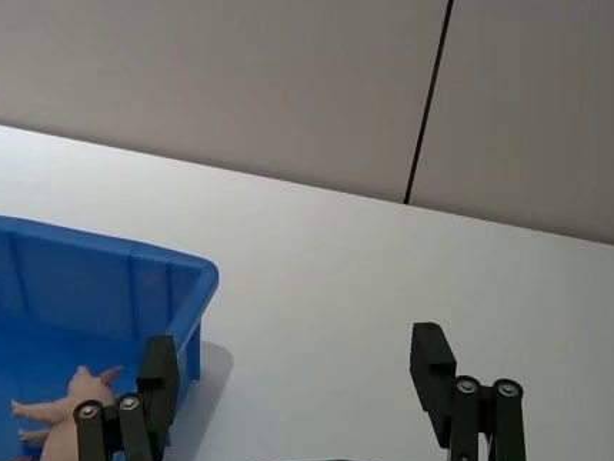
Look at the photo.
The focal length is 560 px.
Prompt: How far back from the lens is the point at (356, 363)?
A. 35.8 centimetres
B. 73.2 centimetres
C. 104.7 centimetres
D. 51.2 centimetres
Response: A

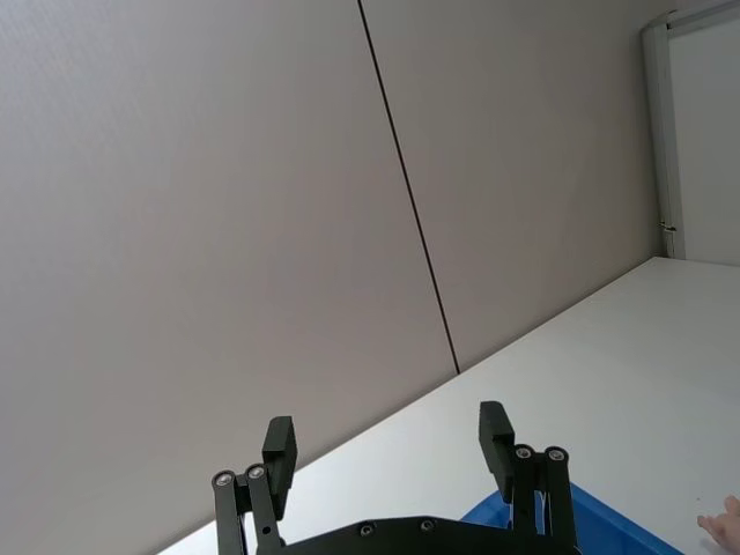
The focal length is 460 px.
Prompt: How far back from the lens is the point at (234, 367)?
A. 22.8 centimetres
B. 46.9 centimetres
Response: B

